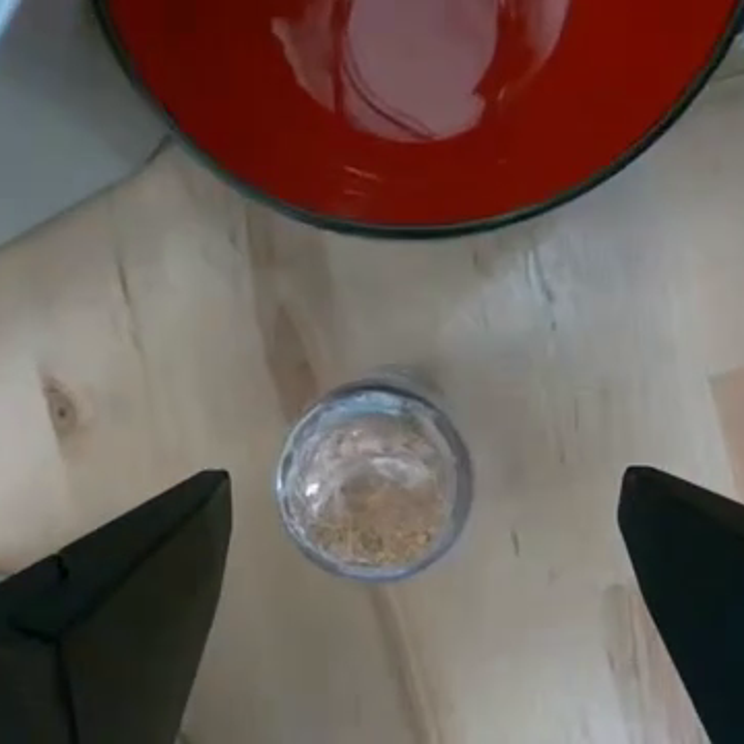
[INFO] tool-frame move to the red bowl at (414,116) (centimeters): left by 0.0, up by 5.9 and forward by 6.0
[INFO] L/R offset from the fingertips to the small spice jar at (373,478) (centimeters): left by 0.9
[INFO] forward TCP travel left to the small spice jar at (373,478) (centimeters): 1.1
